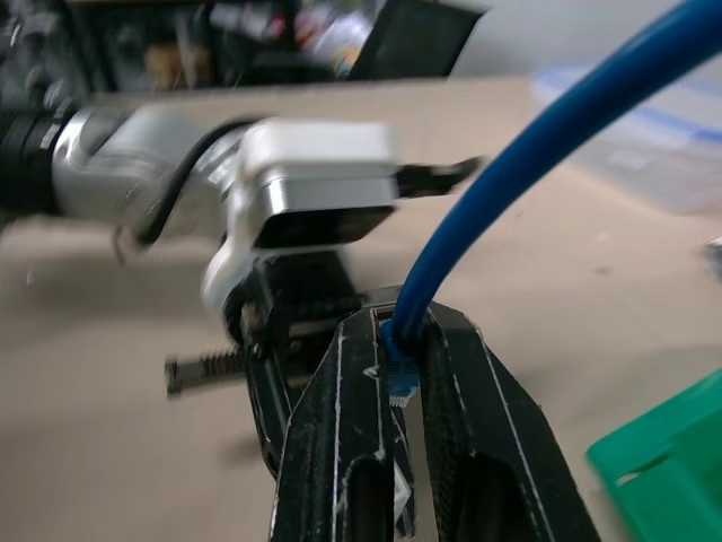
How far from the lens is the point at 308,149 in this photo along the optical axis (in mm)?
134

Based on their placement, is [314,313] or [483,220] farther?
[314,313]

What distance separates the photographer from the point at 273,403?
141 millimetres

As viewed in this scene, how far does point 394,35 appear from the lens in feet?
3.112

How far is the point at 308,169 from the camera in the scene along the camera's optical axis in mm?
133

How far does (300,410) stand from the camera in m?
0.067

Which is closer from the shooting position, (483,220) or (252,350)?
(483,220)

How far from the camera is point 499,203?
0.063 metres

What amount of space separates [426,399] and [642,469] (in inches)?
4.56

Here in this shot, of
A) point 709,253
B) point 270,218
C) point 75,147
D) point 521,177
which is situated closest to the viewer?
point 521,177

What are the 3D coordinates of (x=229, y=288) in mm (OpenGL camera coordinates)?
(-49, -7, -173)

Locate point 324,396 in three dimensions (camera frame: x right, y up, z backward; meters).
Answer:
(-0.005, -0.019, -0.067)

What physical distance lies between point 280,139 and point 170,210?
0.102 m

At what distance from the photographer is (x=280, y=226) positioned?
0.141 meters

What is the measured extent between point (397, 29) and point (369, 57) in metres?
0.088

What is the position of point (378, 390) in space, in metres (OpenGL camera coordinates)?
(0.004, -0.018, -0.067)

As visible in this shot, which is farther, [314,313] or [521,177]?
[314,313]

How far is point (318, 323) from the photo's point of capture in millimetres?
154

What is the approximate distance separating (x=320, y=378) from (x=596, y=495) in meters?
0.159

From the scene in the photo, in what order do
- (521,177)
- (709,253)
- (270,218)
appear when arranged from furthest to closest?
(709,253) → (270,218) → (521,177)

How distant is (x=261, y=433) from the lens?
13.9 centimetres

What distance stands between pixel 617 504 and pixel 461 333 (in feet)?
0.399
